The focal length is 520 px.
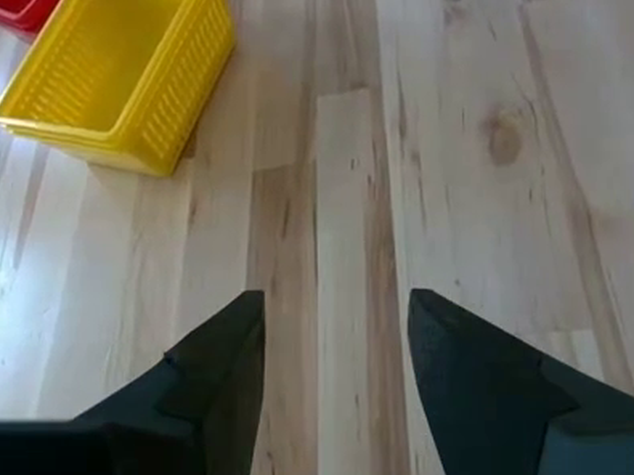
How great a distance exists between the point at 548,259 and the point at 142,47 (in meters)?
0.348

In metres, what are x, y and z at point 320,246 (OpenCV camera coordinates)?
(0.002, 0.005, 0.307)

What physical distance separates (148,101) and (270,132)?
82 mm

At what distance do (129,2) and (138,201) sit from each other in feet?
0.556

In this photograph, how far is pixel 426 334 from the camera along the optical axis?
96 millimetres

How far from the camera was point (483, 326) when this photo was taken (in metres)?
0.089

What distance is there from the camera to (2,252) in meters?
0.380

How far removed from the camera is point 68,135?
324mm

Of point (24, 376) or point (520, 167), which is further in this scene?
point (24, 376)

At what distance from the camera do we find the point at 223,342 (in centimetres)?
7.8

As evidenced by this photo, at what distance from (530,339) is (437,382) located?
183 mm

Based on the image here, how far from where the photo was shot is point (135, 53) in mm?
418

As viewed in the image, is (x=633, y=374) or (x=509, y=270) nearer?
(x=633, y=374)

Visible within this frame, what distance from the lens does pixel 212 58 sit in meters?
0.368

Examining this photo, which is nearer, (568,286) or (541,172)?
(568,286)

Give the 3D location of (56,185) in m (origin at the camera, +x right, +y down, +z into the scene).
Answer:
(-0.202, -0.040, 0.393)

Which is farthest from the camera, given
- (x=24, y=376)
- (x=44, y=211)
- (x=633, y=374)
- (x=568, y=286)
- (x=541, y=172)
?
(x=44, y=211)

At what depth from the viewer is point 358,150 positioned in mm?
327

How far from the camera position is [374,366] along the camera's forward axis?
0.883 feet

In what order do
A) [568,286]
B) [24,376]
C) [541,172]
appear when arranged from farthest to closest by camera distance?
[24,376]
[541,172]
[568,286]

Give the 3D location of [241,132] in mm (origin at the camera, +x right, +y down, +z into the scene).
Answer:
(-53, -74, 361)

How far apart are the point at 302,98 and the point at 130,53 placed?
163 mm

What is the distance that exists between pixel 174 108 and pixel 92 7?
0.117m
